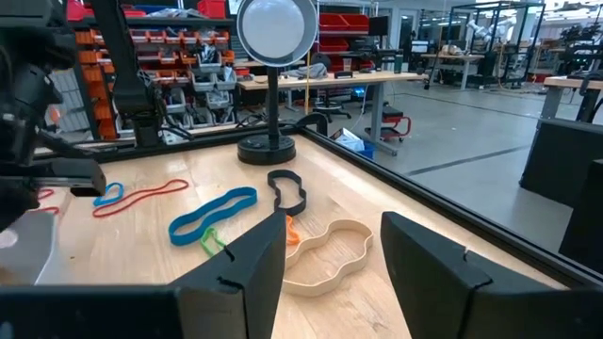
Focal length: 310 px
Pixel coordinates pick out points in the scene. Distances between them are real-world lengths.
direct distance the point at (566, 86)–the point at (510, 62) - 3.76 meters
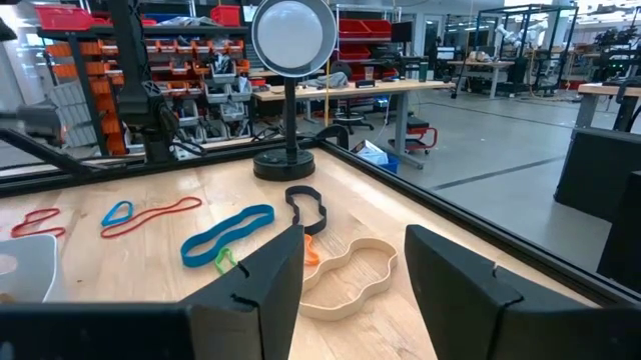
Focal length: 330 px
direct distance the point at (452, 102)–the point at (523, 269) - 5.53 meters
